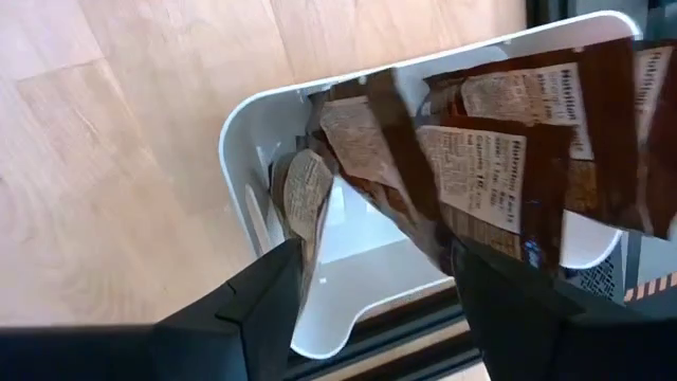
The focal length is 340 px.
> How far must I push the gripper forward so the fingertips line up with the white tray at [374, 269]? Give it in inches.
The along-axis distance from the fingertips to the white tray at [374, 269] works out to 4.0 in.
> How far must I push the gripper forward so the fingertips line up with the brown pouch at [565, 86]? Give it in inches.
The along-axis distance from the fingertips to the brown pouch at [565, 86] works out to 1.4 in.
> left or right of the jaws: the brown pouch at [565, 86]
For alignment with the brown pouch at [565, 86], the direction of travel is right.
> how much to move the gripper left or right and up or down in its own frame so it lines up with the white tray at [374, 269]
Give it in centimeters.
To center the white tray at [374, 269] on the tool axis, the gripper moves 1.3 cm right and 7.4 cm down.
